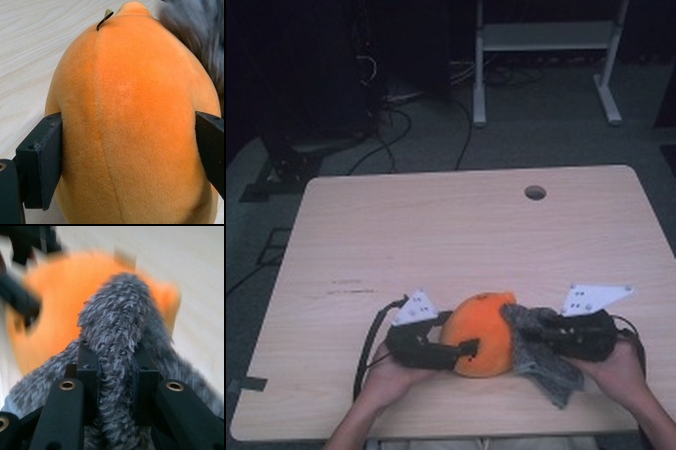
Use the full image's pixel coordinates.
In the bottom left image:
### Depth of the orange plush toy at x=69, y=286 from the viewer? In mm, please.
121 mm

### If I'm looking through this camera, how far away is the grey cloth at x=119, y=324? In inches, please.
3.4 in

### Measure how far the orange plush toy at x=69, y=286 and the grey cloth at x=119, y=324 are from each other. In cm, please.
5.2 cm

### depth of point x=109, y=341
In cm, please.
8.4 cm

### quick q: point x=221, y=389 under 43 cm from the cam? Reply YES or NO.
YES

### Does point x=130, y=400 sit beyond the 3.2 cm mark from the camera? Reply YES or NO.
YES

